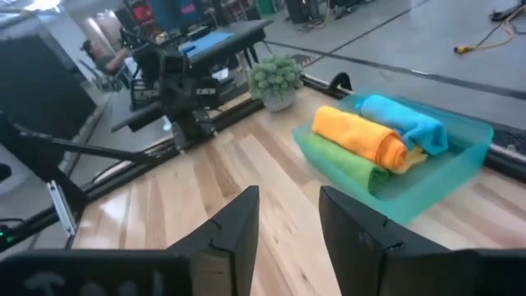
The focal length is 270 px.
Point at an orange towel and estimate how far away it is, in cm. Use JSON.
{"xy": [364, 136], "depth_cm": 41.5}
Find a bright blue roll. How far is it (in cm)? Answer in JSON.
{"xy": [421, 130], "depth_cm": 39.6}
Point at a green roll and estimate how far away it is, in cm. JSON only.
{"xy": [367, 173], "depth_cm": 37.9}
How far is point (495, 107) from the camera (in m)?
1.807
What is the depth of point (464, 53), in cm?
252.8
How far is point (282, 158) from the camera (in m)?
0.569
